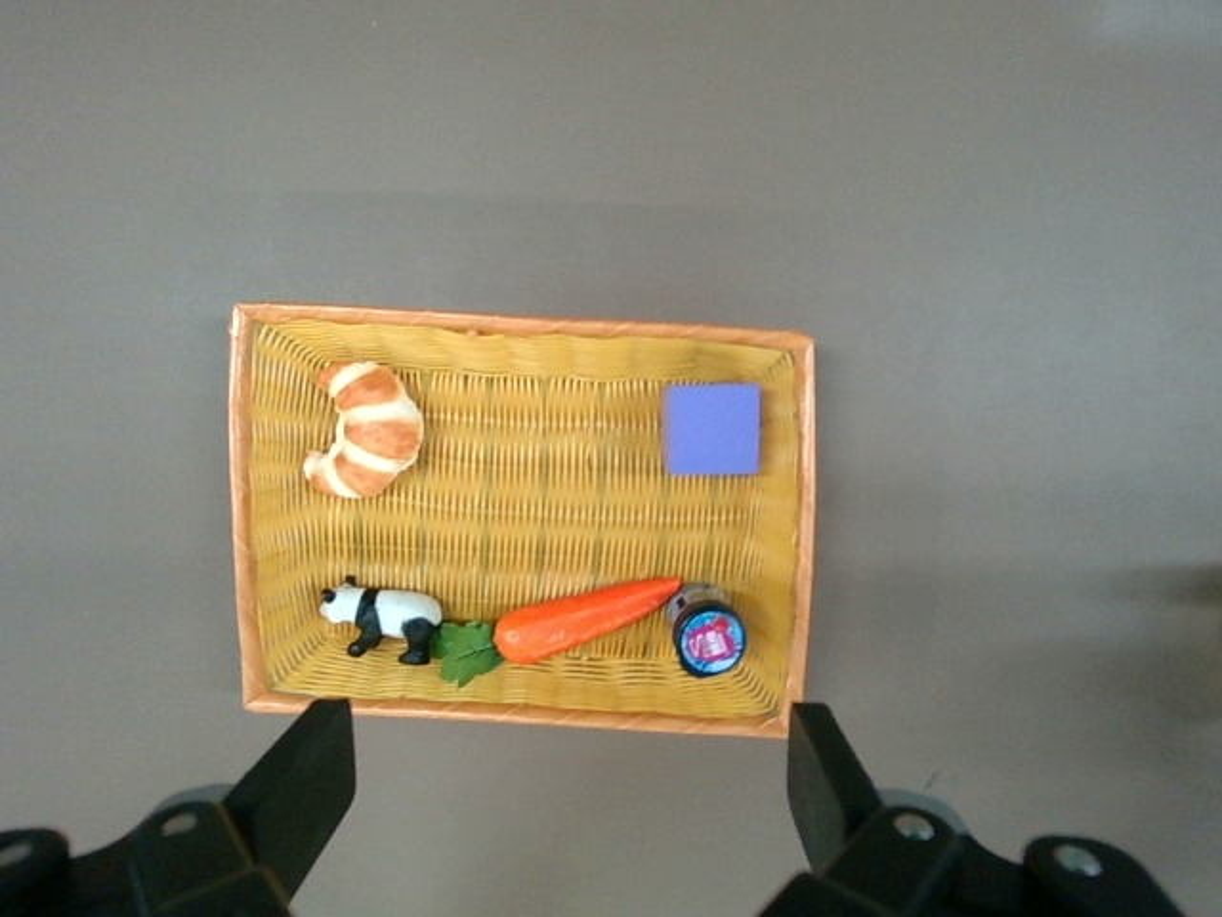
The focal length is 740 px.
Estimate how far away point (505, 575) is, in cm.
57.2
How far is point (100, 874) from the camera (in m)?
0.103
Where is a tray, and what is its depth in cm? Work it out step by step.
Position in the image: (247, 497)
Edge pixels: (234, 506), (814, 535)
Span in the image = √((814 - 234)² + (535 - 506)²) = 581 px
Actual span ≈ 39.8 cm
Depth = focal length × actual span / span in the image = 740 × 39.8 / 581 = 50.7 cm
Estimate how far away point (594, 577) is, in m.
0.572
